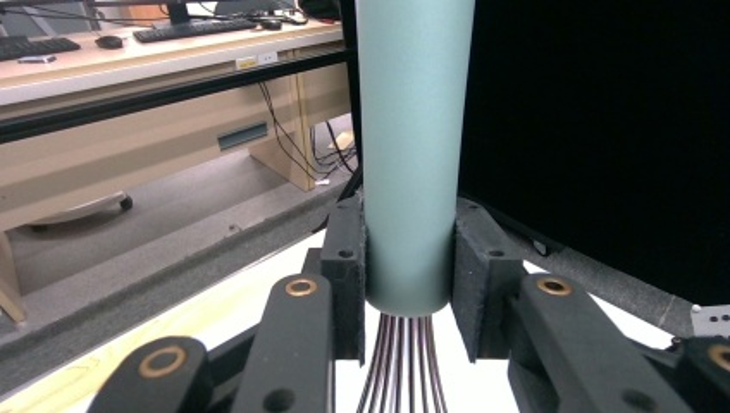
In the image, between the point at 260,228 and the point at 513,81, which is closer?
the point at 513,81

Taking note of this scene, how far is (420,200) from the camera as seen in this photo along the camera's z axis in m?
0.083

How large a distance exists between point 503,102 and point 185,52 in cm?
102.0

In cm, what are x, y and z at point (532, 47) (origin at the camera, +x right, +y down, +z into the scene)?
(41.9, -39.9, 92.9)

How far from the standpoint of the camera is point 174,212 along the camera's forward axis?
172.3cm

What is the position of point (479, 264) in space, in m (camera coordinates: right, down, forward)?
(0.024, 0.012, 0.078)

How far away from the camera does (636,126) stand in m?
0.843

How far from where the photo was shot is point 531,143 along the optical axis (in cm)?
105.9

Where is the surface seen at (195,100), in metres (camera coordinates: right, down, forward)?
(-0.604, -0.378, 1.323)

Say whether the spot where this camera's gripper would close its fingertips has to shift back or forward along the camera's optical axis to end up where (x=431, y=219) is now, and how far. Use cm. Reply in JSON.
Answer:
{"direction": "back", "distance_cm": 2.8}

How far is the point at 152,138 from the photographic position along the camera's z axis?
128.5cm

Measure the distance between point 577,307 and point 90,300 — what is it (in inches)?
64.24

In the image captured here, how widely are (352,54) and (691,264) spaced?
1.140m

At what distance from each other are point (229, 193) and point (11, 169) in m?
0.853

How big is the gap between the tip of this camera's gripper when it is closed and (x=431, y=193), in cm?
3.3

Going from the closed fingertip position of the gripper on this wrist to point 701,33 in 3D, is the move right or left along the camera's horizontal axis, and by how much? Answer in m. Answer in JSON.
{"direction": "right", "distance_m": 0.616}

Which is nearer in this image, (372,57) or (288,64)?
(372,57)

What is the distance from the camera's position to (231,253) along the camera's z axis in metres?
1.505

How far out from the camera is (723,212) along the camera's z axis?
805 millimetres

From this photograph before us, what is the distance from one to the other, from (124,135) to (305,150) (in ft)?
2.362

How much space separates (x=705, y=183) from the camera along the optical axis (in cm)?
80.0

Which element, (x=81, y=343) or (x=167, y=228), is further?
(x=167, y=228)

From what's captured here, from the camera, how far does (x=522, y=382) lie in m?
0.070

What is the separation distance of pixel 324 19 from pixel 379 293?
173.5 centimetres

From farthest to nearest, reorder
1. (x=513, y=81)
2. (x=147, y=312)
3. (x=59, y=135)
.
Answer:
1. (x=147, y=312)
2. (x=59, y=135)
3. (x=513, y=81)

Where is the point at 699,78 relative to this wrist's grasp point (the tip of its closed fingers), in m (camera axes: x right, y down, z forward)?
(0.642, -0.258, 0.609)

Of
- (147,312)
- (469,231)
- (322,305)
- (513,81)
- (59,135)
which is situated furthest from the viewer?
(147,312)
